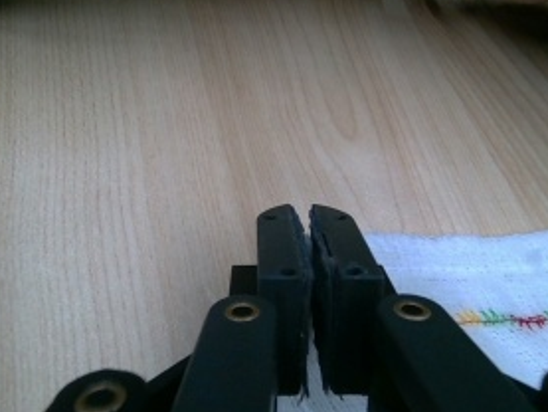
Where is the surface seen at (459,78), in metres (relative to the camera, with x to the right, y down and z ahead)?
(0.072, -0.049, 0.167)

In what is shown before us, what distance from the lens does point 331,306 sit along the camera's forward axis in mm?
76

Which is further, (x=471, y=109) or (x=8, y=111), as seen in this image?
(x=471, y=109)

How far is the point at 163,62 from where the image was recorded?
149 mm

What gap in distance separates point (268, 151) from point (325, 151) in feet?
0.06

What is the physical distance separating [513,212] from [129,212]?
0.12 m

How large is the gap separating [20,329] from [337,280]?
79 millimetres

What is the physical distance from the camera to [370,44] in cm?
16.8

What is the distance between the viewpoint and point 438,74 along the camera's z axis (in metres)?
0.17

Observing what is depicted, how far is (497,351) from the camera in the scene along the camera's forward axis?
4.42 inches

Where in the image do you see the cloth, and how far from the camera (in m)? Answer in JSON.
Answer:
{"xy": [539, 270], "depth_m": 0.132}

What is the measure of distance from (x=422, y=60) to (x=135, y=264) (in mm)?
131

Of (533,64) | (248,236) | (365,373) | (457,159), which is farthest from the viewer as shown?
(533,64)

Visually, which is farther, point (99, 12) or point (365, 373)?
point (99, 12)

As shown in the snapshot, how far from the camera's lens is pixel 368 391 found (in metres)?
0.08

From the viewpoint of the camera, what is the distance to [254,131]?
0.14 m

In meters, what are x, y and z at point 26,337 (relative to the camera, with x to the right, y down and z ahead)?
(-0.060, 0.032, 0.102)

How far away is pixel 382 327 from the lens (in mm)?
67
